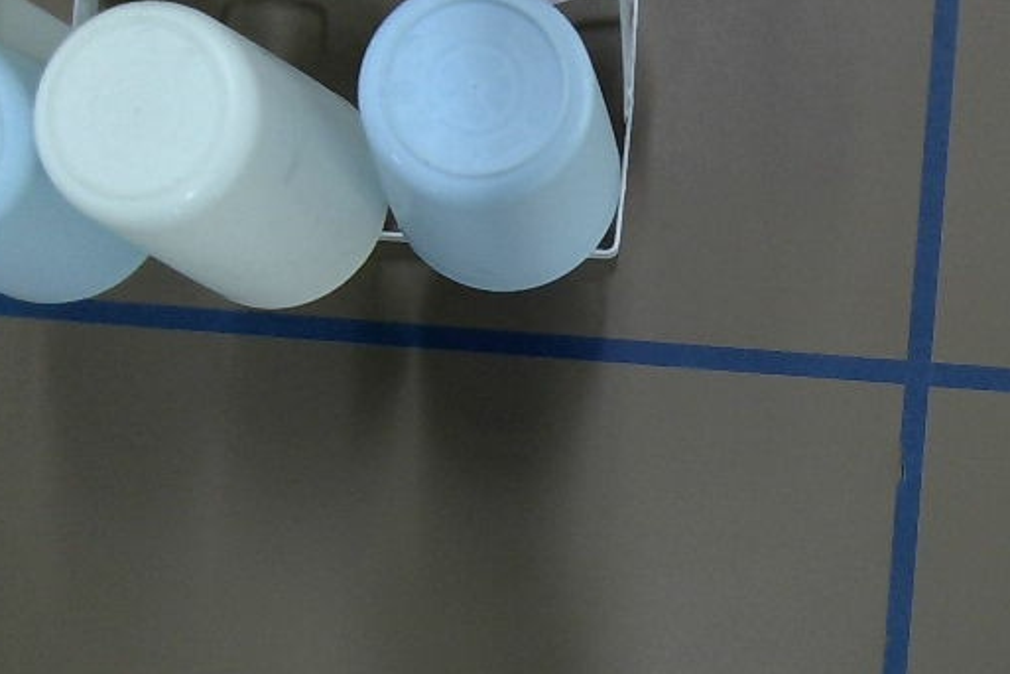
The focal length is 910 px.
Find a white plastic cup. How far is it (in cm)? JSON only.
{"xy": [180, 134], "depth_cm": 21.8}
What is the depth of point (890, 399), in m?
0.372
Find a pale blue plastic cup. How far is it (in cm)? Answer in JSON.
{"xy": [40, 253], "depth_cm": 24.6}
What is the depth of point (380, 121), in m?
0.216
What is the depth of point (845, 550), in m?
0.372
